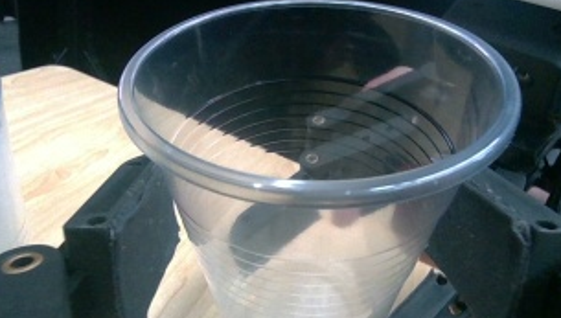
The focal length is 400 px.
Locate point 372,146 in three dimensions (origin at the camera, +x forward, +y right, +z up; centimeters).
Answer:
(13.3, 3.0, 0.4)

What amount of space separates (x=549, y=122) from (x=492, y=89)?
0.094m

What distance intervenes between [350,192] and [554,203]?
115 mm

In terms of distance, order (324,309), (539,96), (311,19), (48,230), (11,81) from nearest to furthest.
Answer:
(324,309), (311,19), (539,96), (48,230), (11,81)

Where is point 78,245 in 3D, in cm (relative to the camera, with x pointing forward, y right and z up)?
(7.1, -3.7, -1.6)

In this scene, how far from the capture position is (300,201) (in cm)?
6.1

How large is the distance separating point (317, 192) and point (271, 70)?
0.243 feet

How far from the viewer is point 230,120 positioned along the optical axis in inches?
5.02

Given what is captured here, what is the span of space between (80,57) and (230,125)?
1532 mm

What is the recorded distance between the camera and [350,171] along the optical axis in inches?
5.69

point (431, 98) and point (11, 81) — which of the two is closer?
point (431, 98)

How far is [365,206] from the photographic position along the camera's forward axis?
63 mm

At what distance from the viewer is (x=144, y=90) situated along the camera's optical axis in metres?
0.086

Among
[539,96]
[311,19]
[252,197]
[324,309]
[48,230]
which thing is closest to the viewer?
[252,197]

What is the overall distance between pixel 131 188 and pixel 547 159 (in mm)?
152

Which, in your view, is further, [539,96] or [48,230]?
[48,230]

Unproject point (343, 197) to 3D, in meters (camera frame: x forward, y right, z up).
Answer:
(0.061, 0.009, -0.006)

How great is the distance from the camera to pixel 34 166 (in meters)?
0.349

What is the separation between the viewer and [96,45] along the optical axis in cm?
140.0

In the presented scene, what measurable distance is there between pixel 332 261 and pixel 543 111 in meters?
0.121

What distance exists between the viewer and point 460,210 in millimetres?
90

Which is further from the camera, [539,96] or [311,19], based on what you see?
[539,96]

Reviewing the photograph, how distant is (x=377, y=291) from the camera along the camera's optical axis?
8.5 cm
